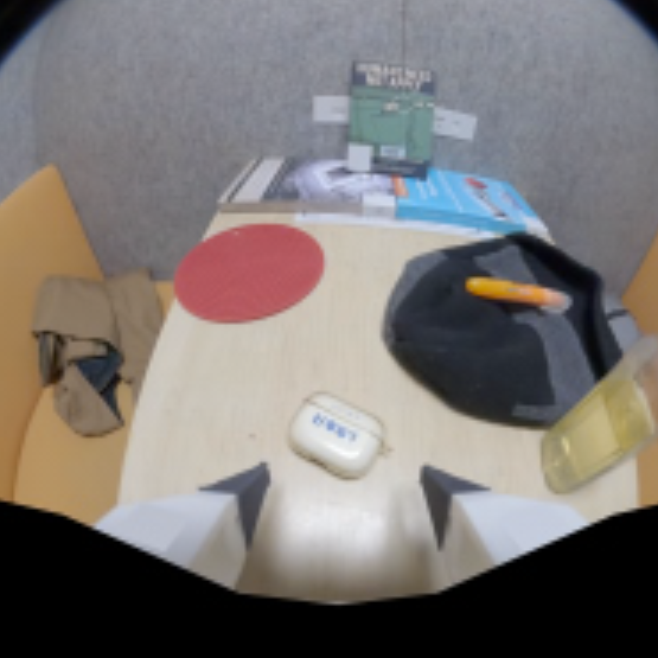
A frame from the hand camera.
is the desk at 225,389 closer than 30 centimetres to the camera
=> Yes
is point 208,154 closer than 33 centimetres to the camera
=> No
is point 389,222 closer than 50 centimetres to the camera
=> Yes
is point 225,87 closer than 20 centimetres to the camera
=> No
is point 478,261 closer than 60 centimetres to the camera
=> Yes
